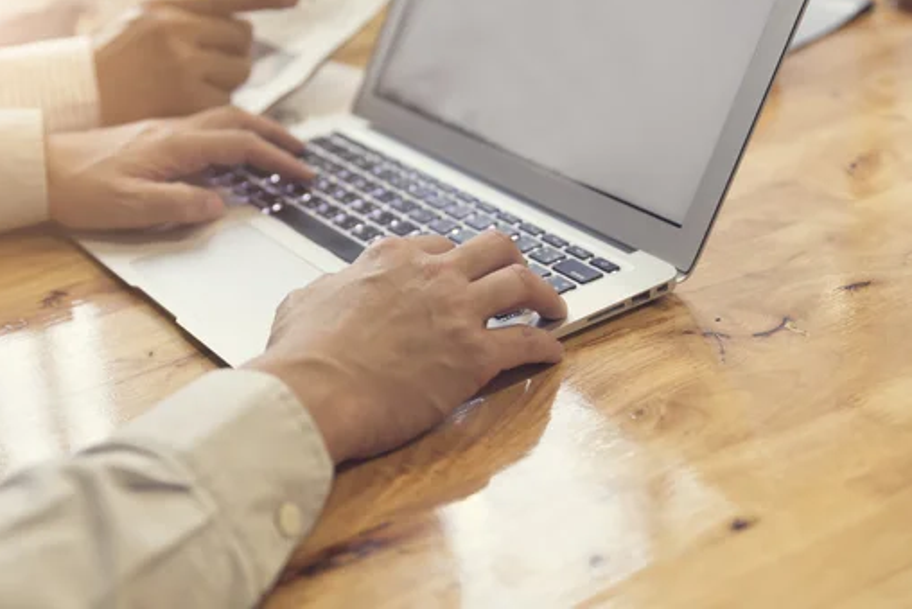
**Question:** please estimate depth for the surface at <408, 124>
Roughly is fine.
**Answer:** 119 centimetres

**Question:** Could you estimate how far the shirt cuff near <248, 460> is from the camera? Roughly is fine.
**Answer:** 85 centimetres

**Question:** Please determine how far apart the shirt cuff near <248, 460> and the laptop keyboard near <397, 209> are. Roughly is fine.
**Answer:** 29 centimetres

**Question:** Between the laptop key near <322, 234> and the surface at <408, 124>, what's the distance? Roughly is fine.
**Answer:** 14 centimetres

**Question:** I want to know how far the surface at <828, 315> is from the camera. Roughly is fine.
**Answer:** 100 centimetres

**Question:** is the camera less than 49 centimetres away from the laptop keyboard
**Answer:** No

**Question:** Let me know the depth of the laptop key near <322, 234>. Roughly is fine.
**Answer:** 108 centimetres

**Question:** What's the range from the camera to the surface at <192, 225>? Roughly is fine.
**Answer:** 111 centimetres

